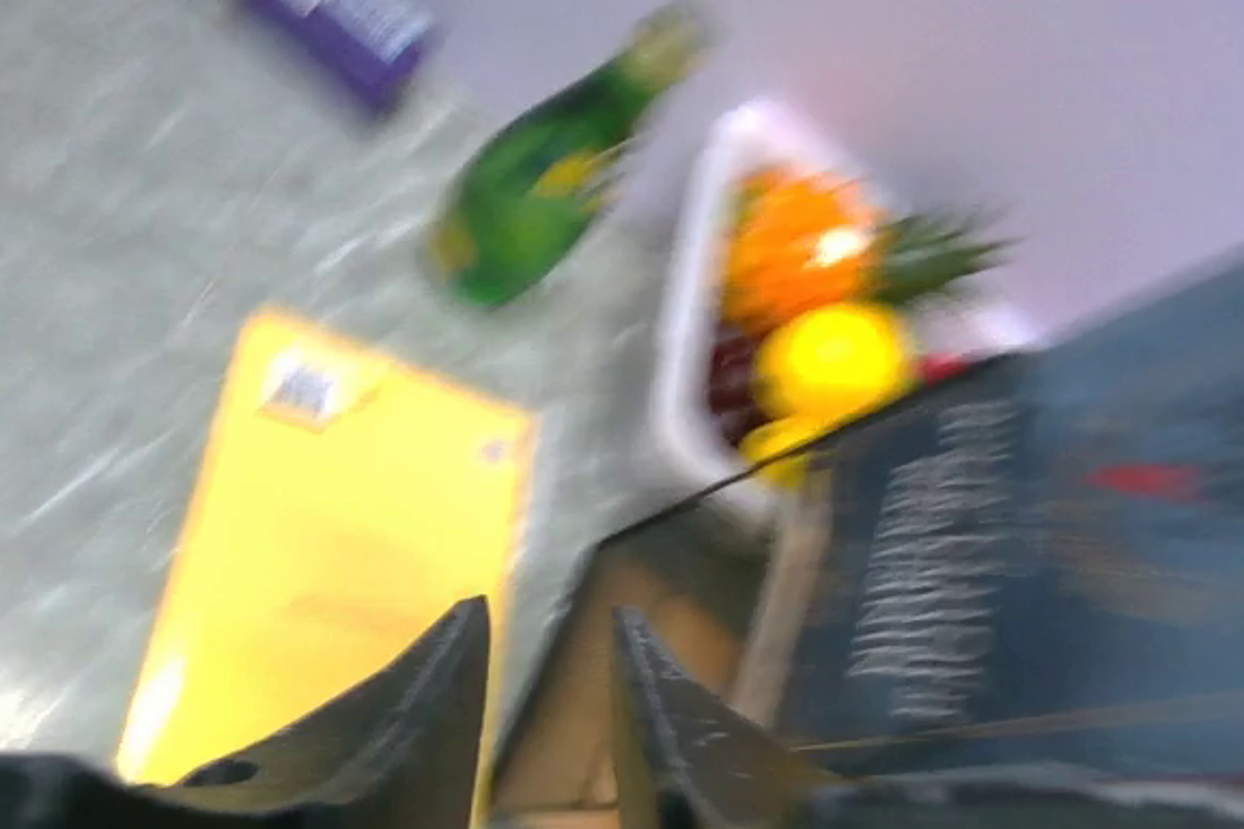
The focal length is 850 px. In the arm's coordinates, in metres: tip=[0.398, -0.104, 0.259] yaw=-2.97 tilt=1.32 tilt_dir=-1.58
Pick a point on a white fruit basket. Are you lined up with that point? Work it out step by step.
White fruit basket: at (758, 134)
Spot straight below the gripper: (207, 748)
Offset right in the picture: about 0.220 m
Offset up in the picture: about 0.360 m
Picture right, in the arm's axes = (cos(yaw), sin(yaw)) = (cos(-2.97), sin(-2.97)) = (-0.985, -0.171)
Picture up, in the arm's axes = (-sin(yaw), cos(yaw)) = (0.171, -0.985)
Move = offset right * picture right + offset up * picture up = 0.220 * (-0.985, -0.171) + 0.360 * (0.171, -0.985) = (-0.155, -0.392) m
New position = tip + move = (0.398, -0.104) + (-0.155, -0.392) = (0.243, -0.496) m
Distance to move = sqrt((-0.155)^2 + (-0.392)^2) = 0.422 m
Lined up (within 0.02 m)? 0.422 >= 0.02, so no
